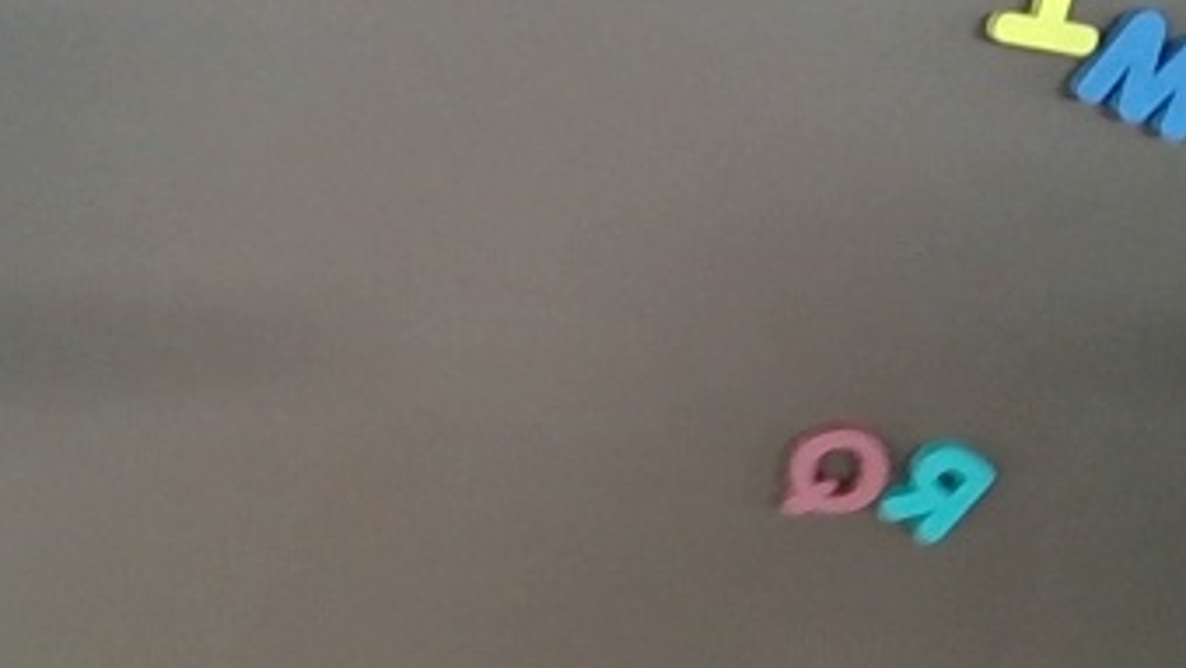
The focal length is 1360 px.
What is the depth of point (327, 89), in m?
0.426
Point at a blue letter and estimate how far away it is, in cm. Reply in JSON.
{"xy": [1145, 75], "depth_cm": 41.0}
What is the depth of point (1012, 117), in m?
0.424
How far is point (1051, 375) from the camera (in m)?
0.456
